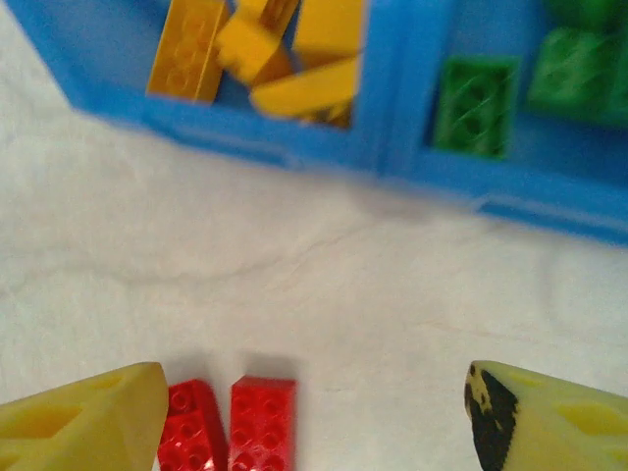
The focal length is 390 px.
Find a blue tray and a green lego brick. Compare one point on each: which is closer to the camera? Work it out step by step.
Blue tray: pixel (561, 181), depth: about 14.1 cm
Green lego brick: pixel (478, 85), depth: about 18.0 cm
Comparison: 14.1 < 18.0
Answer: blue tray
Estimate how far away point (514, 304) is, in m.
0.192
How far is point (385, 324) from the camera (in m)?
0.204
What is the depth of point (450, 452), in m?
0.193
